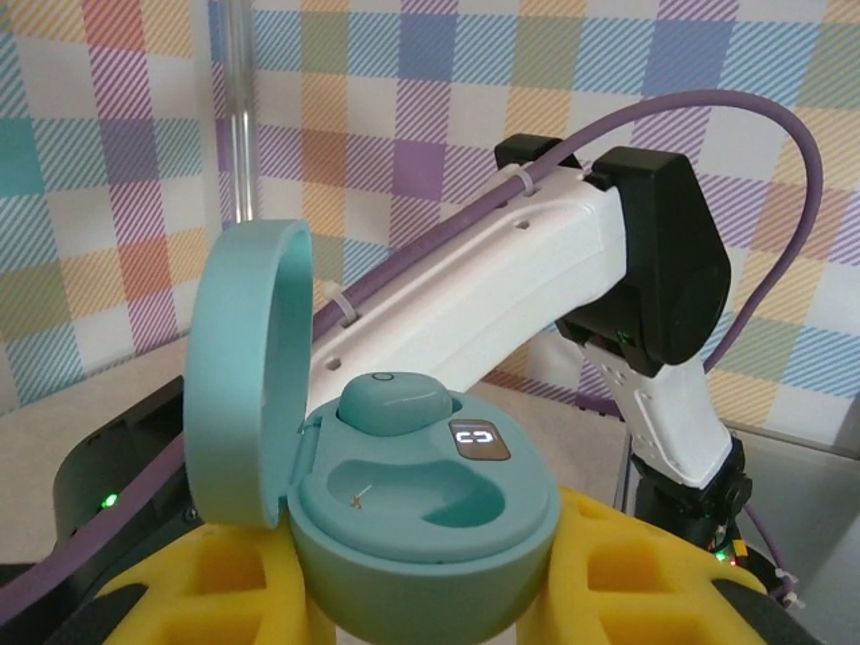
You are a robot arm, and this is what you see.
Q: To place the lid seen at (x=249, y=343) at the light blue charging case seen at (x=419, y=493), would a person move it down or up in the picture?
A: down
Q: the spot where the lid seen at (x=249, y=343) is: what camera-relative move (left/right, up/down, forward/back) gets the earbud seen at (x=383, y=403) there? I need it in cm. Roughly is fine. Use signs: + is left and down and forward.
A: 1, -1, -3
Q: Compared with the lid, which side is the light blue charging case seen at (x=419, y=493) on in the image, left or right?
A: right
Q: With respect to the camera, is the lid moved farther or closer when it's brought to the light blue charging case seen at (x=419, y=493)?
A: farther
